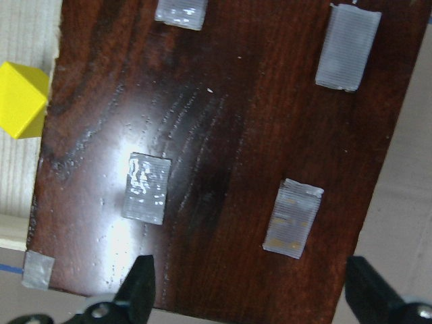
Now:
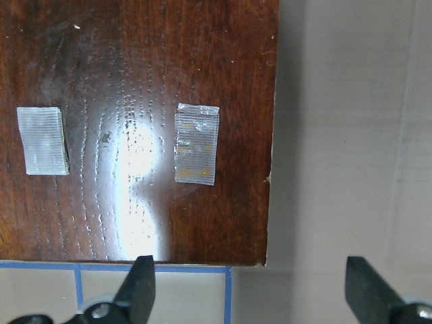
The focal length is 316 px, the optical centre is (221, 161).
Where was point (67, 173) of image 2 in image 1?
[160, 222]
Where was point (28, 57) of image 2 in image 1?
[154, 107]
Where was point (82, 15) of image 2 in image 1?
[217, 80]
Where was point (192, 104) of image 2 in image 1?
[298, 182]
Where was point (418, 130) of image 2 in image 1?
out of view
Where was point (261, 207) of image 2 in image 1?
[337, 286]
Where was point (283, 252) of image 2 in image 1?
hidden
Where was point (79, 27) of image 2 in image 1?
[211, 91]
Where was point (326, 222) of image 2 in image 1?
hidden
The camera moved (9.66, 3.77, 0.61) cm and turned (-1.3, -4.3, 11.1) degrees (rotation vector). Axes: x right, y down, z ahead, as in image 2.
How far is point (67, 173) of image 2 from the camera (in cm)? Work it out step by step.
In image 1: (160, 222)
Lens distortion: small
With the camera's turn undone = (160, 222) rotated by (1.3, 4.3, -11.1) degrees = (196, 222)
Shift in x = 196 - 67 = 129 px
Pixels from centre = 196 - 221 = -25 px
Depth = (focal length × move right - pixels from centre × move ahead) / shift = (316 × 9.66 - (-25) × 0.61) / 129 = (3052.56 - (-15.25)) / 129 = 3067.81 / 129 = 23.8 cm
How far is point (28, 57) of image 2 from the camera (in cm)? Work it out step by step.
In image 1: (154, 107)
Lens distortion: small
With the camera's turn undone = (154, 107) rotated by (1.3, 4.3, -11.1) degrees = (168, 112)
Shift in x = 168 - 28 = 140 px
Pixels from centre = 168 - 221 = -53 px
Depth = (focal length × move right - pixels from centre × move ahead) / shift = (316 × 9.66 - (-53) × 0.61) / 140 = (3052.56 - (-32.33)) / 140 = 3084.89 / 140 = 22.0 cm
